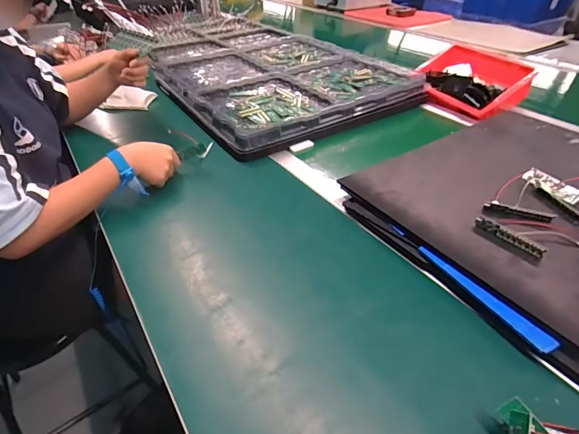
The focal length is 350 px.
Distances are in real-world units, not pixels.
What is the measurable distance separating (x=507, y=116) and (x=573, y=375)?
1.934 feet

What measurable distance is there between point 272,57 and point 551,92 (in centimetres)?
84.7

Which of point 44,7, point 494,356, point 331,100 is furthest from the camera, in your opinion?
point 44,7

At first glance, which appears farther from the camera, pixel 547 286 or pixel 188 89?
pixel 188 89

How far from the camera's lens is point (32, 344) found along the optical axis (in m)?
0.69

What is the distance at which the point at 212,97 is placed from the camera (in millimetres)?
873

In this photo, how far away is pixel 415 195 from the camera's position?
57.2 cm

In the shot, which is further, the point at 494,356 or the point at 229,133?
the point at 229,133

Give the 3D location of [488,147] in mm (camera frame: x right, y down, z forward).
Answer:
(378, -134, 713)

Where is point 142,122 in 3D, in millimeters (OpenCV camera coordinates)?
(-386, -249, 882)

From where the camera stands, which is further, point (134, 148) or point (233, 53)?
point (233, 53)

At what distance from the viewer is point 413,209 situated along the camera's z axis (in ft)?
1.78

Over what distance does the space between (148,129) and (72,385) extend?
0.85 meters

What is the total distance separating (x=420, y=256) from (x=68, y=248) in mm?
659

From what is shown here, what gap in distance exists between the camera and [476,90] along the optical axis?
857 mm

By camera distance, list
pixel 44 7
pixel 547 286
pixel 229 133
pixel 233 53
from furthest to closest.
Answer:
1. pixel 44 7
2. pixel 233 53
3. pixel 229 133
4. pixel 547 286

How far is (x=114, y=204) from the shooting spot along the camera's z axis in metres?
0.56

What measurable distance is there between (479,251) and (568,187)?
210 mm

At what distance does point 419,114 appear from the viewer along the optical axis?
95.4 centimetres

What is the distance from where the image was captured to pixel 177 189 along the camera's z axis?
2.084 ft

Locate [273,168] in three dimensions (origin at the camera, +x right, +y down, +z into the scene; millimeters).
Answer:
(-33, -96, 685)

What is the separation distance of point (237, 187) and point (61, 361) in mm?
931

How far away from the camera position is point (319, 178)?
668 millimetres
